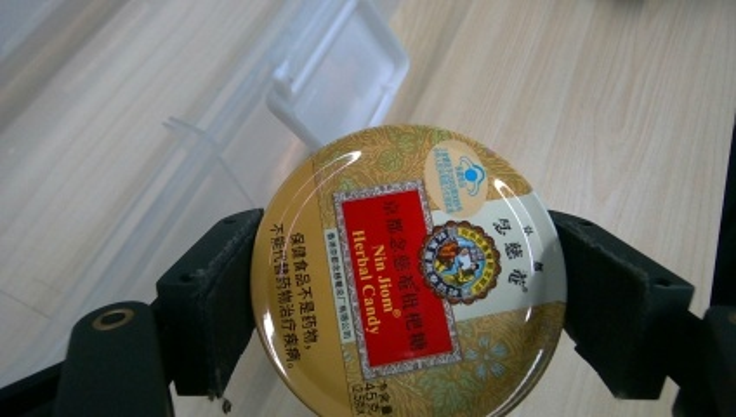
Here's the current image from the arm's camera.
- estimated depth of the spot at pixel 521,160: 231 millimetres
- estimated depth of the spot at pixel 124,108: 235 millimetres
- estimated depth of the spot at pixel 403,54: 185 millimetres
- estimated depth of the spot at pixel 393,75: 187 millimetres
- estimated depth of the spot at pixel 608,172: 229 millimetres
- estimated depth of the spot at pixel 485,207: 81 millimetres
